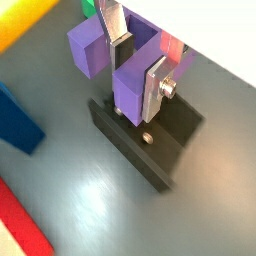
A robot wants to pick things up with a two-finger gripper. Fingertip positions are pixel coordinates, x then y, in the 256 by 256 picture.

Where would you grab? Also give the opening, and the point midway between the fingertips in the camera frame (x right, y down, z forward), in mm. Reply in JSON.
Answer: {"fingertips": [[120, 162], [134, 139]], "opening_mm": 30, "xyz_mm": [3, 21, 201]}

